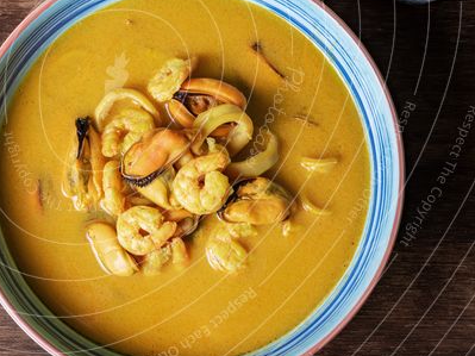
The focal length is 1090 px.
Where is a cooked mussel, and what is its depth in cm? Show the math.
Position in the image: (85, 167)
Endpoints: (83, 210), (87, 117)
Apparent size = √((87 - 83)² + (210 - 117)²) = 93 px
Actual size ≈ 3.9 cm
Depth = focal length · actual size / apparent size = 1090 · 3.9 / 93 = 45.7 cm
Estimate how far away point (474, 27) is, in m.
0.480
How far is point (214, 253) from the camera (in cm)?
45.4
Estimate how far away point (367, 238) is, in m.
0.450
